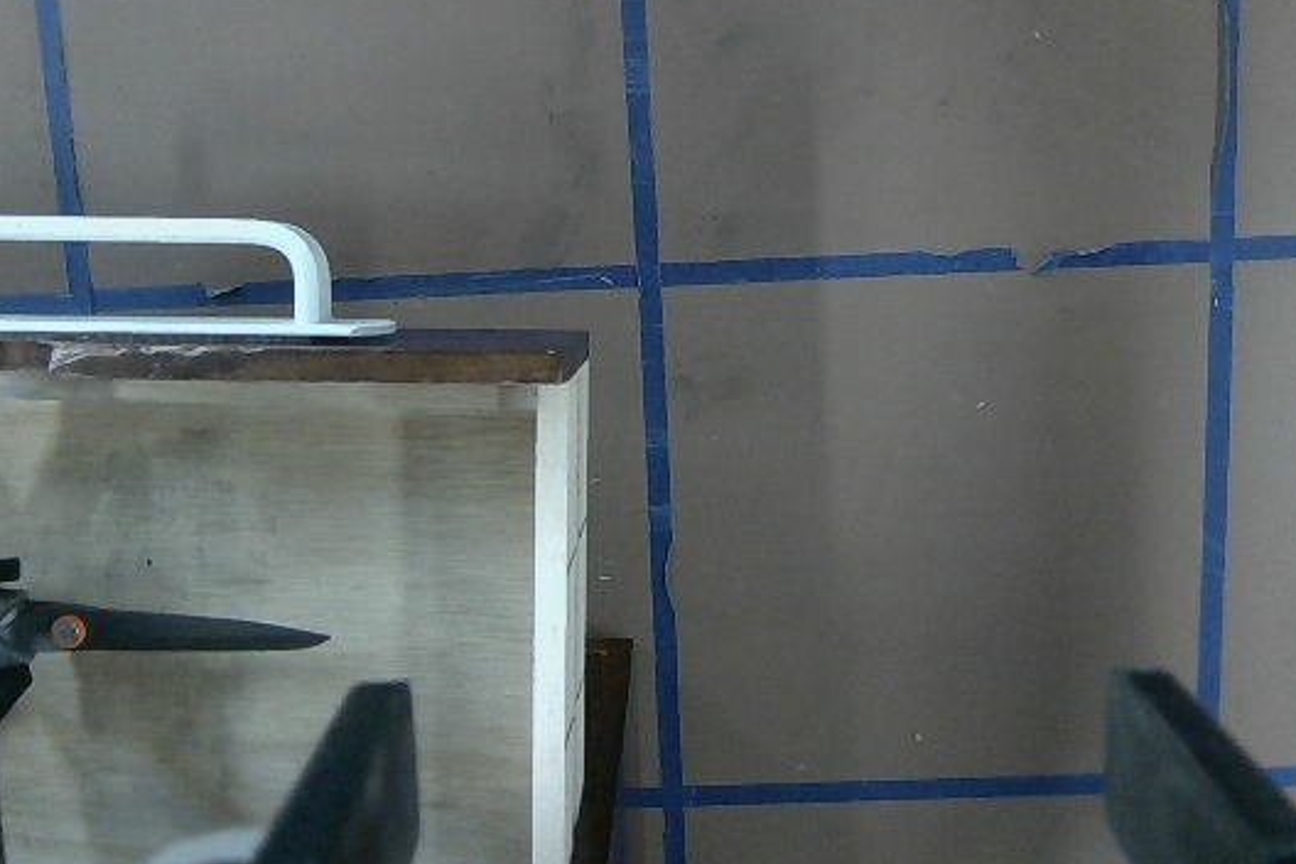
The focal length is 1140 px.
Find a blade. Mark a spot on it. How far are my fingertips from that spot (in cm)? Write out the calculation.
Where the fingertips would meet: pixel (753, 702), depth ≈ 16.0 cm
Blade: pixel (50, 624), depth ≈ 36.8 cm
Forward = object depth - fingertip depth = 36.8 - 16.0 = 20.8 cm
Right of the fingertips ≈ -21.5 cm
Down from the fingertips ≈ 5.4 cm
Distance = √(forward² + right² + down²) = √(20.8² + (-21.5)² + 5.4²) = 30.4 cm
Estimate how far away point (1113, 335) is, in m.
0.478
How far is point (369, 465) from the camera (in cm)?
37.0
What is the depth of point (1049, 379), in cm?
48.2
